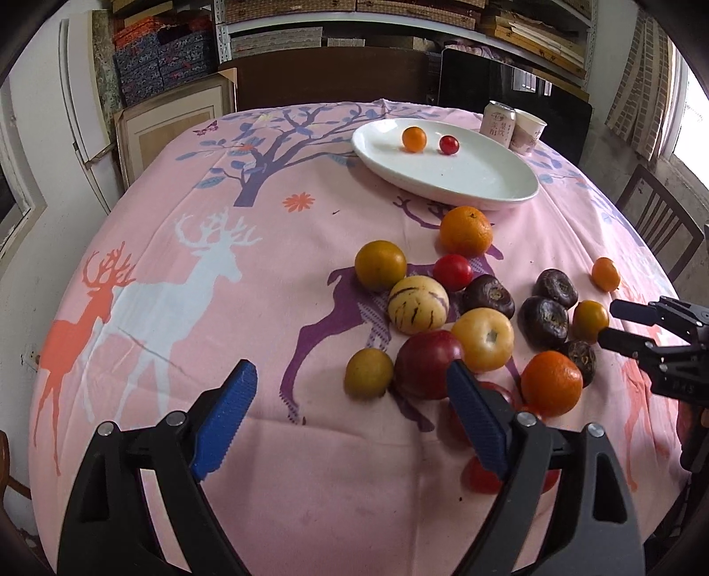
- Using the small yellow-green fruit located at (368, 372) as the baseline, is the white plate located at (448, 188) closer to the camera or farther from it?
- Farther
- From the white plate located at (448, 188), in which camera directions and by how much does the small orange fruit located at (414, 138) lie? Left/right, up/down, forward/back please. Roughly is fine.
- Left 0 centimeters, up 12 centimeters, forward 10 centimeters
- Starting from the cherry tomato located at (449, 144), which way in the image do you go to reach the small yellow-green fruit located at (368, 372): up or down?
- Down
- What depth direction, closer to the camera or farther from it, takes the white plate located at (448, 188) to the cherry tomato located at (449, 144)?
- Farther
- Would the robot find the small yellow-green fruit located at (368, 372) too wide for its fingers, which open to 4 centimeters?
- No
